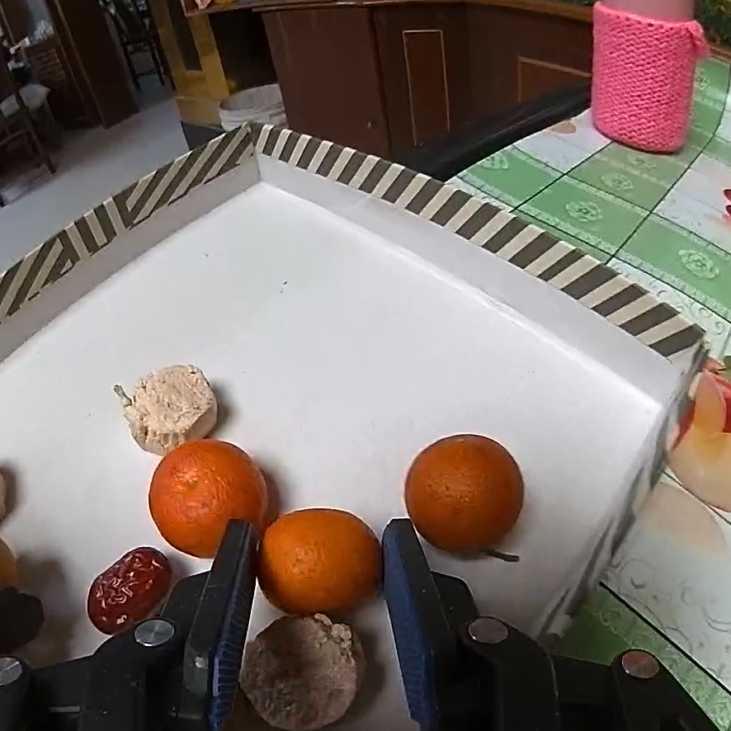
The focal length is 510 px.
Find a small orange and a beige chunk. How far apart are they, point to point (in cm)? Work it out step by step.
Small orange: pixel (319, 562), depth ≈ 10.6 cm
Beige chunk: pixel (300, 672), depth ≈ 10.3 cm
Difference across the image ≈ 2.6 cm
Depth difference = 10.6 - 10.3 = 0.3 cm
Total distance = √(difference across the image² + depth difference²) = √(2.6² + 0.3²) = 2.6 cm
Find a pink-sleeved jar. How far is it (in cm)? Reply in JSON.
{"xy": [647, 44], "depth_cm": 20.4}
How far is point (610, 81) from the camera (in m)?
0.246
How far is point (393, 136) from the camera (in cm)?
125.4
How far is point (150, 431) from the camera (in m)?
0.151
